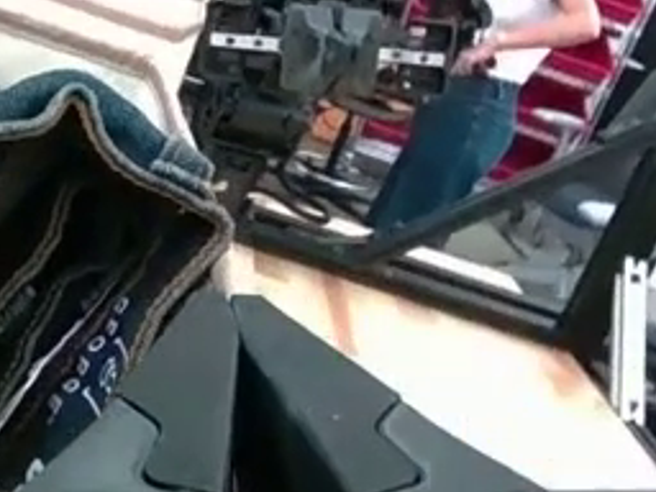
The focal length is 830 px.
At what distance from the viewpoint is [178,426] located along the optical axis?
2.70 inches

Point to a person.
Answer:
(490, 39)

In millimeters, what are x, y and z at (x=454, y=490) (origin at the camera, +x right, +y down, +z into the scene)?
(8, 17, 62)

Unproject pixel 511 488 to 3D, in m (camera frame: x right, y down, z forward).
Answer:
(0.012, 0.017, 0.062)

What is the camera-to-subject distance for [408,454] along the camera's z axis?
0.221 ft

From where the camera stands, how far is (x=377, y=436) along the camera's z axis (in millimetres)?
70

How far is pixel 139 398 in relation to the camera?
0.239 feet

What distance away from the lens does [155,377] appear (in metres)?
0.077

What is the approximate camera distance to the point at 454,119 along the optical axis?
8.291ft

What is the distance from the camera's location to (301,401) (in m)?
0.075

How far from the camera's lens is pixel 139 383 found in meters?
0.076
